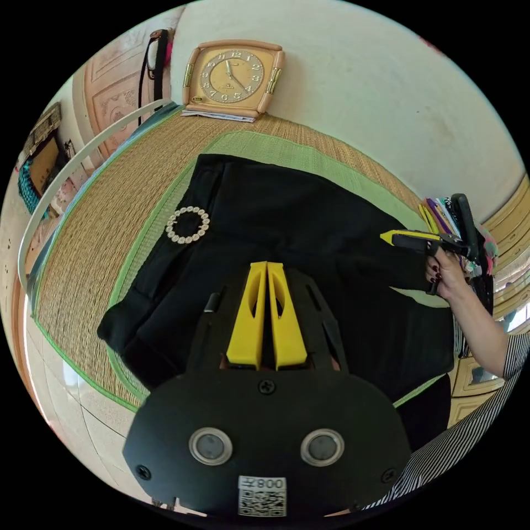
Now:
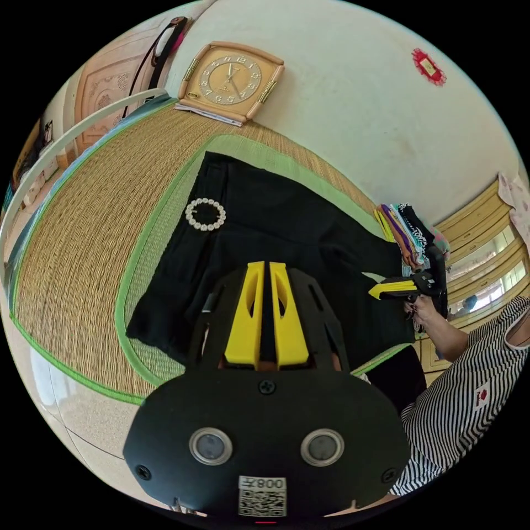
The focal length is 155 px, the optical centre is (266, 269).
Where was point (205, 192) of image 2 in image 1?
[192, 200]
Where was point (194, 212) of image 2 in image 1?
[174, 223]
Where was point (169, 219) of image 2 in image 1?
[155, 235]
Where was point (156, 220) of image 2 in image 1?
[143, 237]
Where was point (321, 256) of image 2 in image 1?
[337, 273]
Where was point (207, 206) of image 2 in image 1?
[191, 215]
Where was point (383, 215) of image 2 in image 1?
[429, 210]
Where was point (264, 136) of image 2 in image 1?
[280, 129]
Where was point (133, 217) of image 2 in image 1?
[126, 236]
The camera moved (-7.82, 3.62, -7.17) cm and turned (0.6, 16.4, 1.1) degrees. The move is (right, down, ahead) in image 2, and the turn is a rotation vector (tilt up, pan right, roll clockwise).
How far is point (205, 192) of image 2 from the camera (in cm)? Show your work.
Match in image 1: (192, 200)
Lens distortion: too large to triangulate
Depth by eye ≈ 27.0 cm
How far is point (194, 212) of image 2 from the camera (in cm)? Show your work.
Match in image 1: (174, 223)
Lens distortion: too large to triangulate
Depth by eye ≈ 24.5 cm
